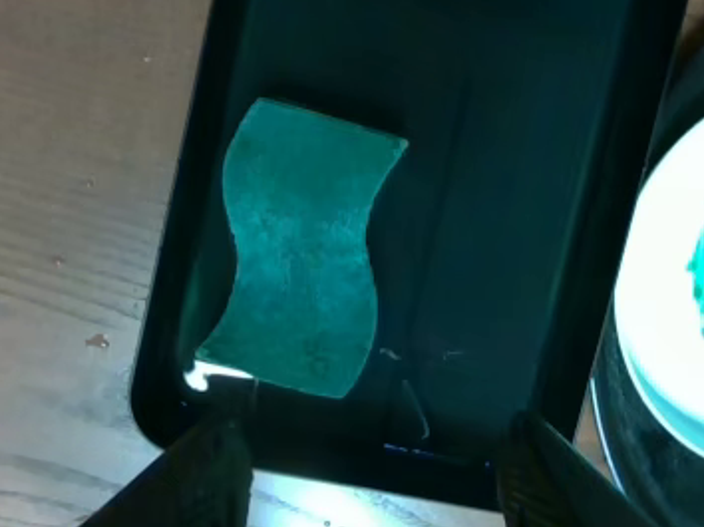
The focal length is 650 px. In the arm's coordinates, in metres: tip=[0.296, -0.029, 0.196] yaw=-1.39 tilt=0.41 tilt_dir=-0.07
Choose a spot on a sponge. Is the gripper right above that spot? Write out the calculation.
Sponge: pixel (307, 271)
Spot straight below the gripper: (326, 266)
Offset right in the image ≈ -0.008 m
Offset up in the image ≈ -0.002 m
Image right, in the arm's axes = (cos(yaw), sin(yaw)) = (cos(-1.39), sin(-1.39)) = (0.180, -0.984)
Image up, in the arm's axes = (-sin(yaw), cos(yaw)) = (0.984, 0.180)
Move = offset right × image right + offset up × image up = -0.008 × (0.180, -0.984) + (-0.002) × (0.984, 0.180) = (-0.003, 0.008) m
Target = tip + move = (0.296, -0.029) + (-0.003, 0.008) = (0.293, -0.021) m
Length of the move = √((-0.003)² + 0.008²) = 0.009 m
Lined up (within 0.02 m)? 0.009 < 0.02, so yes
